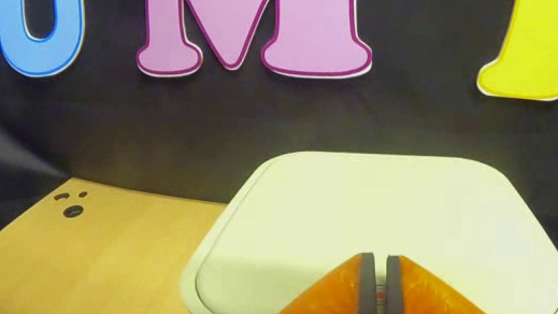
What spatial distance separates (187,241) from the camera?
60.6 cm

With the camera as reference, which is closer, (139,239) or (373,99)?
(373,99)

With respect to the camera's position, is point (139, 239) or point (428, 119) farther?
point (139, 239)

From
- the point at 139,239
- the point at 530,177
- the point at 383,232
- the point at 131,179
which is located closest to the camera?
the point at 383,232

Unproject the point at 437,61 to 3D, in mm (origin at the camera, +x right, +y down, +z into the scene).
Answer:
(203, -141, 401)

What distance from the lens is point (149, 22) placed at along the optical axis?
1.495 feet

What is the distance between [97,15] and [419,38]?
0.503 m

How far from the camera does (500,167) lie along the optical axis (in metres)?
0.473

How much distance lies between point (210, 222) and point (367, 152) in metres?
0.346

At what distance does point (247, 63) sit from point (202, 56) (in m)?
0.070

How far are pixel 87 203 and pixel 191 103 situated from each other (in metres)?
0.445

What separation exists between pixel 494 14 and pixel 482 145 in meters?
0.228

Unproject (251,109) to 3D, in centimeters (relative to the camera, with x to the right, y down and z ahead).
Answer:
(-4.3, -7.9, 51.0)

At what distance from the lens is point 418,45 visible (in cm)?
39.4

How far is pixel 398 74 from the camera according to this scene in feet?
1.392

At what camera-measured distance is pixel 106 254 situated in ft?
1.861

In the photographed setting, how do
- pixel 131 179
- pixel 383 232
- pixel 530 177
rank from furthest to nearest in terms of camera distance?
1. pixel 131 179
2. pixel 530 177
3. pixel 383 232

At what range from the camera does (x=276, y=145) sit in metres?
0.541

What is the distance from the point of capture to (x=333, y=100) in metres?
0.469

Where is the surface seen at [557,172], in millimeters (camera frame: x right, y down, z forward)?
(467, 46, 451)

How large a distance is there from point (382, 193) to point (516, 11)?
13.35 inches

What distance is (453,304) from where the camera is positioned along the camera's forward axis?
0.327ft

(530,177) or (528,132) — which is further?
(530,177)
